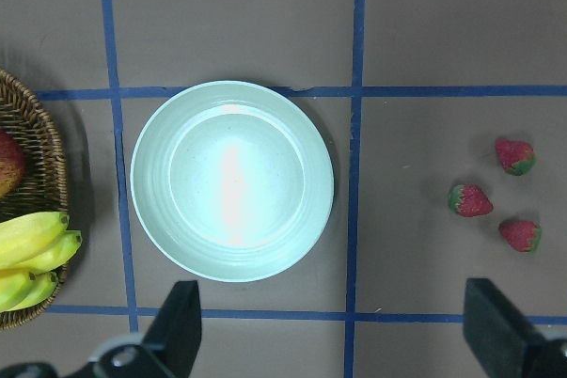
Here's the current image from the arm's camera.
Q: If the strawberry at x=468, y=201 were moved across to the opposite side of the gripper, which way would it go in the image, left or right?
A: left
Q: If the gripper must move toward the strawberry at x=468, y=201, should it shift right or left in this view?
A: right
